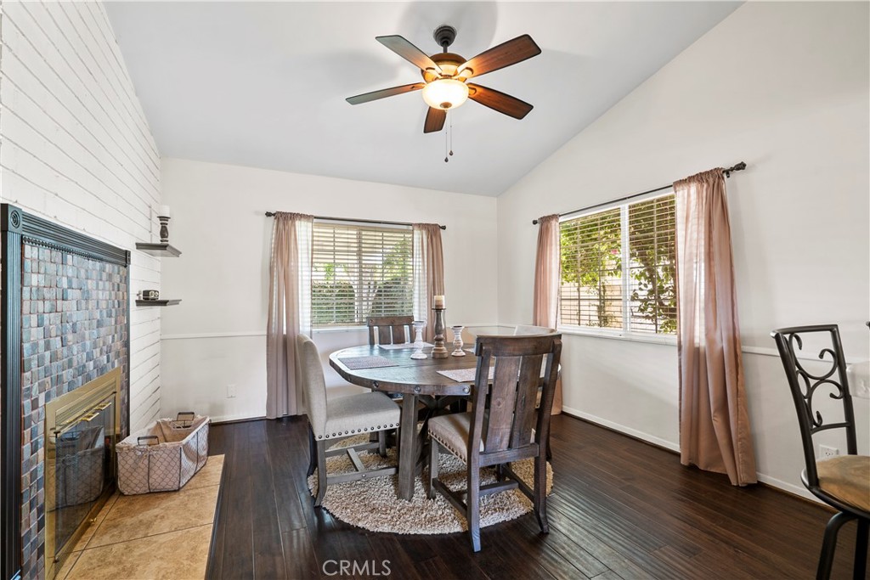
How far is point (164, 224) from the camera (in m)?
3.116
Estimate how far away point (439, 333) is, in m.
2.748
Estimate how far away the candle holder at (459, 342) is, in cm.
293.2
